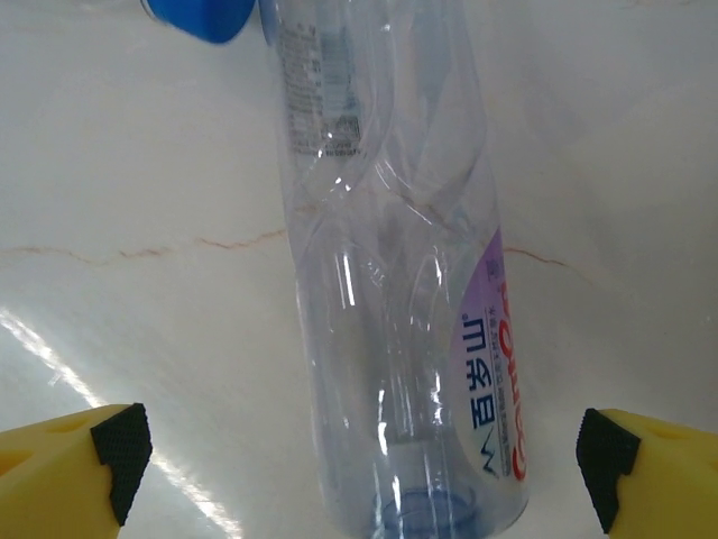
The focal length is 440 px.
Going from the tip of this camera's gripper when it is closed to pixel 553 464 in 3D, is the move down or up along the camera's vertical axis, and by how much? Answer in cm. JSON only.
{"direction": "down", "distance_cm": 3.2}

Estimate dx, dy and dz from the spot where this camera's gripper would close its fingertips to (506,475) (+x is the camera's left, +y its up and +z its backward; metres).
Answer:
(-0.033, -0.014, -0.007)

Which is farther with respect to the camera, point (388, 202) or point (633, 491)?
point (388, 202)

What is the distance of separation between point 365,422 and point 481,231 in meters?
0.075

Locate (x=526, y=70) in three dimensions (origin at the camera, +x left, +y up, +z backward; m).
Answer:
(-0.055, 0.065, -0.142)

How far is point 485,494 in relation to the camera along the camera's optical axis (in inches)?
3.92

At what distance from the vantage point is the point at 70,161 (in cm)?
15.2

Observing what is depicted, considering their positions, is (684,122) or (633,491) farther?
(684,122)

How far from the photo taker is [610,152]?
14.2cm

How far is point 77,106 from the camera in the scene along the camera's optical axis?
5.93 inches

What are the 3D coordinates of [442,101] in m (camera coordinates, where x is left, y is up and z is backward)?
(-0.028, 0.055, -0.144)

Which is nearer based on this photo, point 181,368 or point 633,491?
point 633,491

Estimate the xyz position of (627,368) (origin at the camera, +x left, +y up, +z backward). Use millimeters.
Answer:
(-89, -33, -144)

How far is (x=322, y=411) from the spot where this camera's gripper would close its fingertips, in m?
0.060

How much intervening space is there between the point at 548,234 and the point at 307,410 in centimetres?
9.9

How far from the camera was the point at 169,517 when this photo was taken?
15.5 cm

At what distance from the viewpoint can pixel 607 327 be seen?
14.4 cm

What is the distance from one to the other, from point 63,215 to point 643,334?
0.201 meters

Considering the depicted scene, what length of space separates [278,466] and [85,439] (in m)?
0.088

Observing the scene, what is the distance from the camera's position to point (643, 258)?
14.2cm

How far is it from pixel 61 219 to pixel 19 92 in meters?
0.046

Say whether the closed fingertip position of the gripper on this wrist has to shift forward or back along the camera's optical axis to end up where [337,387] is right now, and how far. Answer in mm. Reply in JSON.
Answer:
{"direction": "forward", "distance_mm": 55}

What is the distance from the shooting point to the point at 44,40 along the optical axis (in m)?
0.150

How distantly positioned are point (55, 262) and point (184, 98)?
7.3cm

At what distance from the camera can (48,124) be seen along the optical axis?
0.497 feet
